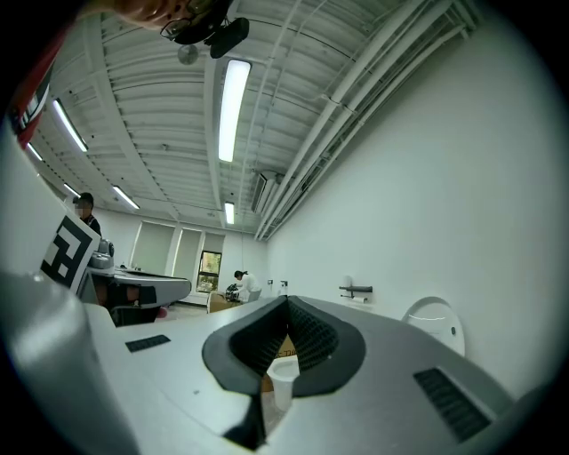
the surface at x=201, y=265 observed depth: 4.40 metres
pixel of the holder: x=356, y=290
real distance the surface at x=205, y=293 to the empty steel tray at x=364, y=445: empty steel tray not found
